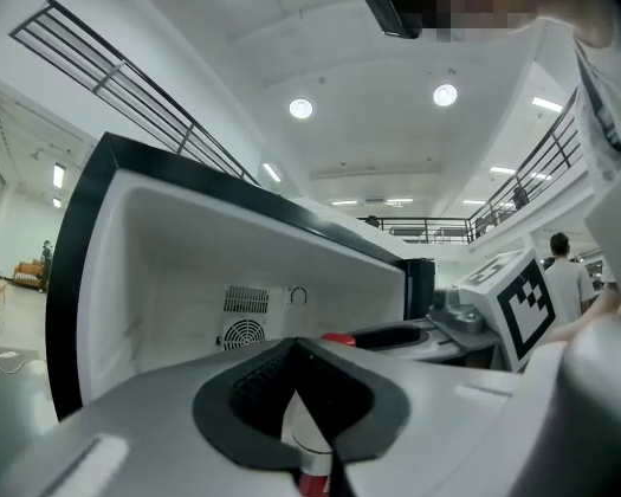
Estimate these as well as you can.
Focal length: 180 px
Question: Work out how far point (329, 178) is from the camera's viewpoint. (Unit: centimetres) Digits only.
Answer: 710.6

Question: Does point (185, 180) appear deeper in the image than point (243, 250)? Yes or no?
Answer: No.

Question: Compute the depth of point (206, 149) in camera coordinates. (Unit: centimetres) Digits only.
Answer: 275.2

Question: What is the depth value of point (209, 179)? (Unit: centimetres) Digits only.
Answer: 10.3

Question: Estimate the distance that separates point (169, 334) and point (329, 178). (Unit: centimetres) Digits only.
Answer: 761.2

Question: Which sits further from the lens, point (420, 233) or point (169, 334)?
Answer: point (420, 233)

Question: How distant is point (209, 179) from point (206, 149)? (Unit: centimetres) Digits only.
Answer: 371.6

